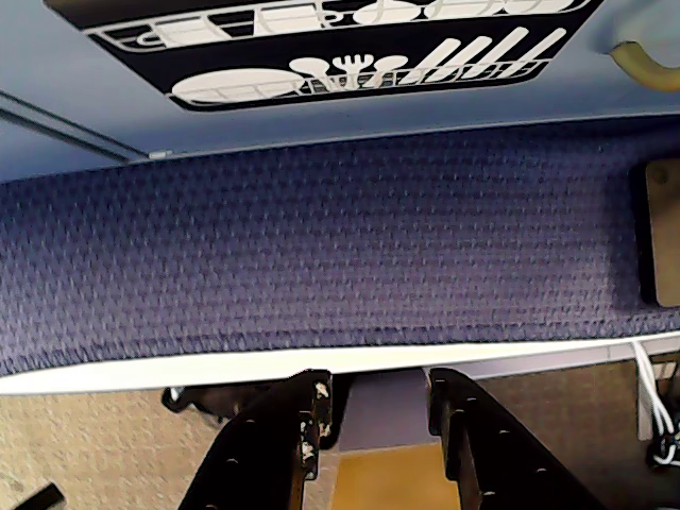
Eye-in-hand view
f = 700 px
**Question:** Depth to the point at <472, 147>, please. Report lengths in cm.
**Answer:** 27.0 centimeters.

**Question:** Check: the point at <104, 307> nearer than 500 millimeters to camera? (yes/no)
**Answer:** yes

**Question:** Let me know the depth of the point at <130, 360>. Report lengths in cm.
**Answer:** I'd estimate 27.9 centimeters.

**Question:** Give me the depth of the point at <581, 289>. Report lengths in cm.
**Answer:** Approximately 28.1 centimeters.

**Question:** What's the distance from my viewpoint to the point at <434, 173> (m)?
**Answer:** It's about 0.270 meters away.

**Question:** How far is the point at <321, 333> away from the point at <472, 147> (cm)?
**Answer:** Around 9.4 centimeters, point to point.

